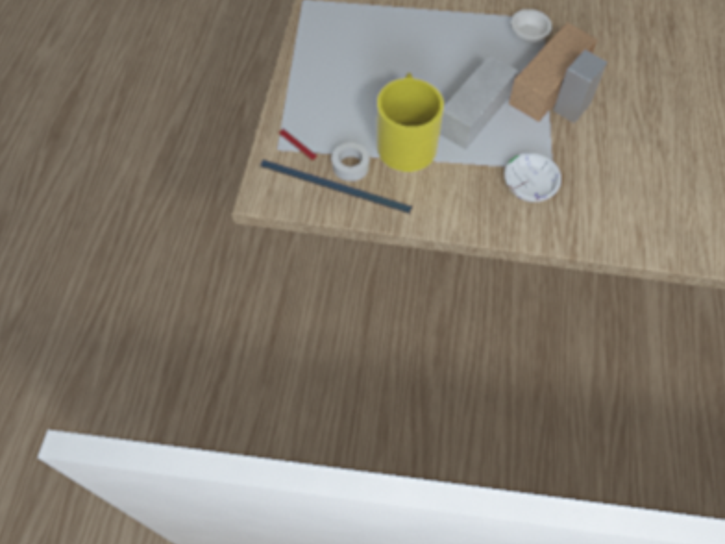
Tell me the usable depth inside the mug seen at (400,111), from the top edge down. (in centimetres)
Approximately 9.0 centimeters.
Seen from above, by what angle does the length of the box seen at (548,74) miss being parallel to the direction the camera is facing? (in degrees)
Approximately 39°.
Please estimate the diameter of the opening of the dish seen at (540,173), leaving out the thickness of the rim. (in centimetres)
Approximately 6.8 centimeters.
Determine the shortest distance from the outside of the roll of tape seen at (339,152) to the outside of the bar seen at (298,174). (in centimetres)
Approximately 0.9 centimeters.
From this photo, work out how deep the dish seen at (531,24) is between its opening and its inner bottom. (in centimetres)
Approximately 1.8 centimeters.
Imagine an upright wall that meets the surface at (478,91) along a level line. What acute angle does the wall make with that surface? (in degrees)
Approximately 90°.
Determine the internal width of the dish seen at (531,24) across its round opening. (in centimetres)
Approximately 5.3 centimeters.
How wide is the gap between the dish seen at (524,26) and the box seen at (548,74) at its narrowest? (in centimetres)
Approximately 2.2 centimeters.
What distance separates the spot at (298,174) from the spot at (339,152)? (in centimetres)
Approximately 6.1 centimeters.
